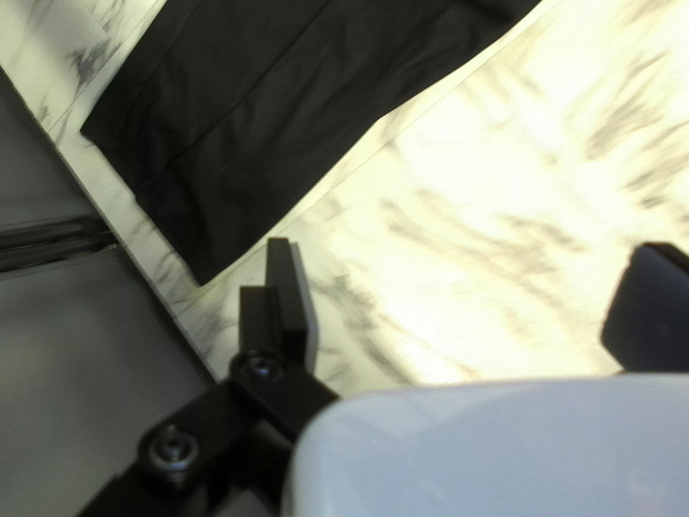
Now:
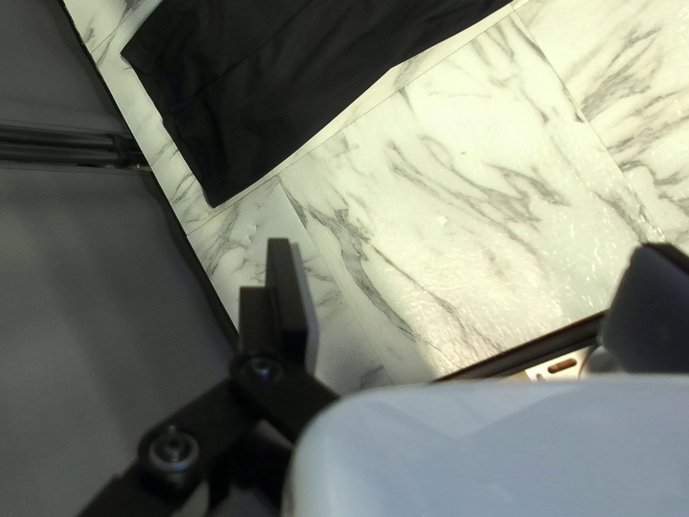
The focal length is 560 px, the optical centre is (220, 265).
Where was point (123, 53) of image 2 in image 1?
[83, 130]
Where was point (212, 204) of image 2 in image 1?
[198, 282]
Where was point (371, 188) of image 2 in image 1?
[370, 250]
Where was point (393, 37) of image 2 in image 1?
[374, 89]
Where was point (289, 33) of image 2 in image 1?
[260, 94]
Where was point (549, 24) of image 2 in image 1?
[542, 59]
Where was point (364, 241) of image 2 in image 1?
[367, 308]
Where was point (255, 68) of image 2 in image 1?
[227, 134]
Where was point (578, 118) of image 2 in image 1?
[589, 157]
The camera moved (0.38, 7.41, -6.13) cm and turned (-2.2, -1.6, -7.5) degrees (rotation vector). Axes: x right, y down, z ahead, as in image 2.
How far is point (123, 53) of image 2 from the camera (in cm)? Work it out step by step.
Match in image 1: (83, 130)
Lens distortion: small
Without the rotation = (83, 130) rotated by (2.2, 1.6, 7.5) degrees = (118, 92)
Parallax in y = 92 - 53 = 39 px
Pixels from centre = 92 - 265 = -173 px
Depth = (focal length · move down - pixels from centre · move ahead) / parallax = (560 · 7.41 - (-173) · (-6.13)) / 39 = (4149.6 - 1060.49) / 39 = 3089.11 / 39 = 79.2 cm
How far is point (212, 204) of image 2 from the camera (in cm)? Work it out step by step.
Match in image 1: (198, 282)
Lens distortion: small
Without the rotation = (198, 282) rotated by (2.2, 1.6, 7.5) degrees = (213, 259)
Parallax in y = 259 - 204 = 55 px
Pixels from centre = 259 - 265 = -6 px
Depth = (focal length · move down - pixels from centre · move ahead) / parallax = (560 · 7.41 - (-6) · (-6.13)) / 55 = (4149.6 - 36.78) / 55 = 4112.82 / 55 = 74.8 cm
